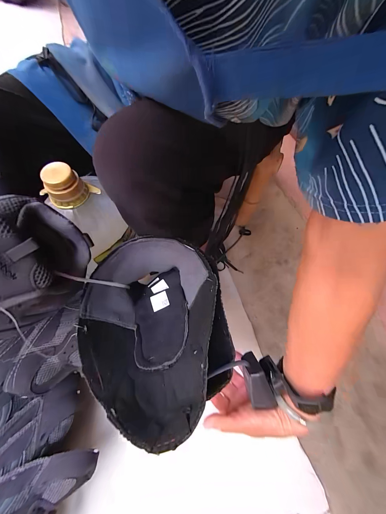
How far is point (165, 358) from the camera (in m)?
0.206
